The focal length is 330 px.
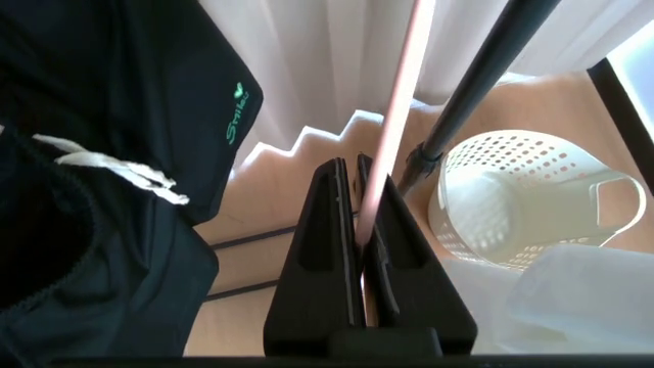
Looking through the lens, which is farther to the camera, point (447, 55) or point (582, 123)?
point (582, 123)

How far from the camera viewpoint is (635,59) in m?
1.114

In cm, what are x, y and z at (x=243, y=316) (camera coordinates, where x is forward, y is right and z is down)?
(111.3, -27.1, 44.1)

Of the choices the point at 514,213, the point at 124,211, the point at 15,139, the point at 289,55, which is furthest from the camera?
the point at 514,213

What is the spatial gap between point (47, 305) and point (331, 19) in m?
0.700

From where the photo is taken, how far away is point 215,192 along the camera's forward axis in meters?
0.478

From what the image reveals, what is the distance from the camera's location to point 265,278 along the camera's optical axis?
1.142 meters

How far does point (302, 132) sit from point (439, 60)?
21.08 inches

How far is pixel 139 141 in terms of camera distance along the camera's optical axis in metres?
0.300

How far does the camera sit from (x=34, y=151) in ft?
0.727

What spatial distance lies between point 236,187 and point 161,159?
0.934 meters

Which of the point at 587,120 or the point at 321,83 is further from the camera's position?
the point at 587,120

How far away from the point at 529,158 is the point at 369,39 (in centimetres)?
59.1

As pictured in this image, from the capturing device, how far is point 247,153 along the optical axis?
1199mm

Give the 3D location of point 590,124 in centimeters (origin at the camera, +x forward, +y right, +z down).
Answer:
(123.5, 98.2, -22.2)

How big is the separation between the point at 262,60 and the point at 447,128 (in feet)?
2.009

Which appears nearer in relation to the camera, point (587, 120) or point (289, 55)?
point (289, 55)

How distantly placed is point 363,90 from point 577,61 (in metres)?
0.812

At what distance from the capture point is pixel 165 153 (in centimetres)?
32.4

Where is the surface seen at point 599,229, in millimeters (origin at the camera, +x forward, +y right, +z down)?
(813, 669, 111)

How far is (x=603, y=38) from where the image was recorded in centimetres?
108.0

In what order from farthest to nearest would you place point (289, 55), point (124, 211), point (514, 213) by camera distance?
point (514, 213) → point (289, 55) → point (124, 211)

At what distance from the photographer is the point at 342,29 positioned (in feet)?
2.535
